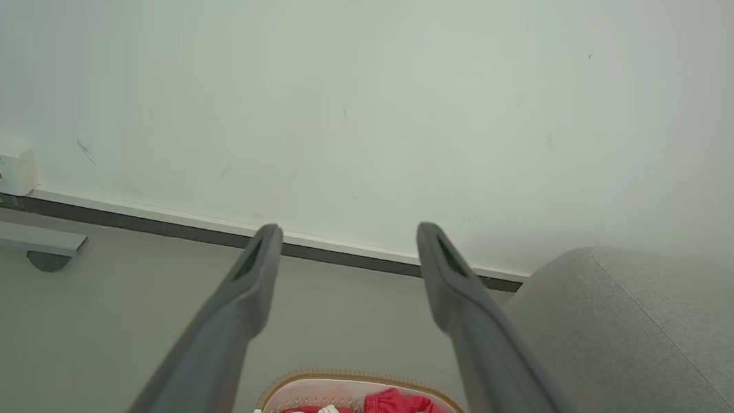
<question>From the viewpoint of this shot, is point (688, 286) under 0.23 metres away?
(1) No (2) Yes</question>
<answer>(1) No</answer>
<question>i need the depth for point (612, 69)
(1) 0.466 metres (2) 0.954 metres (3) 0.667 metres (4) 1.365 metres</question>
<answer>(3) 0.667 metres</answer>
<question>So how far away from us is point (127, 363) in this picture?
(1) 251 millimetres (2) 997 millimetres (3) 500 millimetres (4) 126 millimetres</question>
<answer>(3) 500 millimetres</answer>
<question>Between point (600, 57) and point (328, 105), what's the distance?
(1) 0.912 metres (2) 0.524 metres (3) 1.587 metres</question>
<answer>(2) 0.524 metres</answer>
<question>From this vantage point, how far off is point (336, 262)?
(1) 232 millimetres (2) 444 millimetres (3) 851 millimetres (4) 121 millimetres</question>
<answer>(3) 851 millimetres</answer>
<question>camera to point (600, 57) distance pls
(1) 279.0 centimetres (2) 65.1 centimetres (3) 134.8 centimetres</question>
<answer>(2) 65.1 centimetres</answer>
